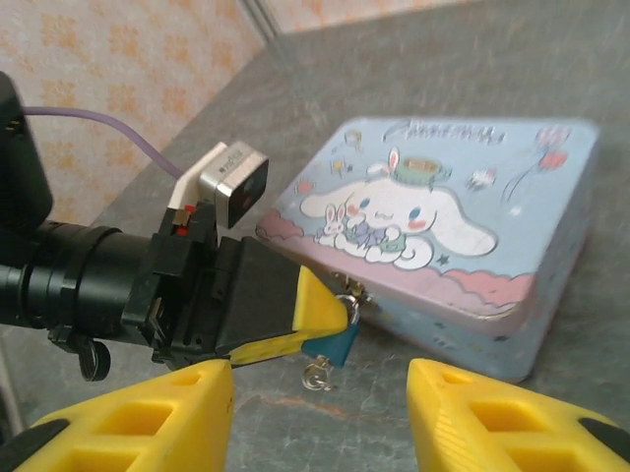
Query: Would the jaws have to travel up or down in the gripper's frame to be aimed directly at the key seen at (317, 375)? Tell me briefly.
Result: You'd move down.
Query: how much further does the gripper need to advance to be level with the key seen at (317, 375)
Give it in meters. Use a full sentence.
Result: In the pointing direction, the distance still to close between the jaws and the key seen at (317, 375) is 0.124 m.
